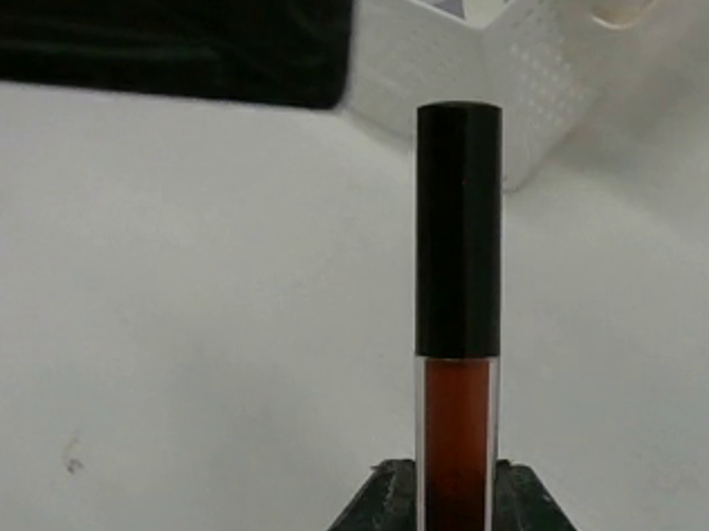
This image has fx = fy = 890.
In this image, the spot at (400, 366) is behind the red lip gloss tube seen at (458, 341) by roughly 25.4 centimetres.
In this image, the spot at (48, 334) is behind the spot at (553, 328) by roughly 6.9 centimetres.
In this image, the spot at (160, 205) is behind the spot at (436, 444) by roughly 34.8 centimetres.
